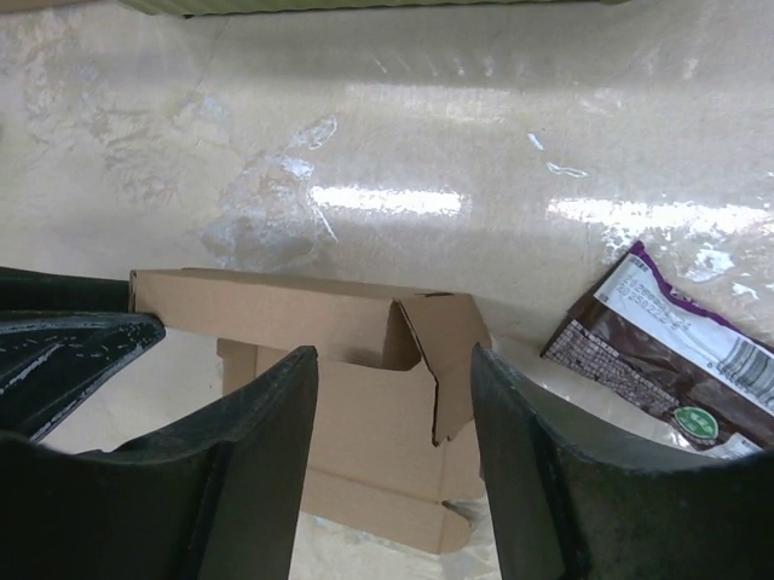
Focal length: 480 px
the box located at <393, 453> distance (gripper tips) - 0.12 m
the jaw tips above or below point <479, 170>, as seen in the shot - Below
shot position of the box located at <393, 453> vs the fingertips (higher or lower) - Lower
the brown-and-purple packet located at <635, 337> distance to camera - 0.18 m
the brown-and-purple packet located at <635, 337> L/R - Right
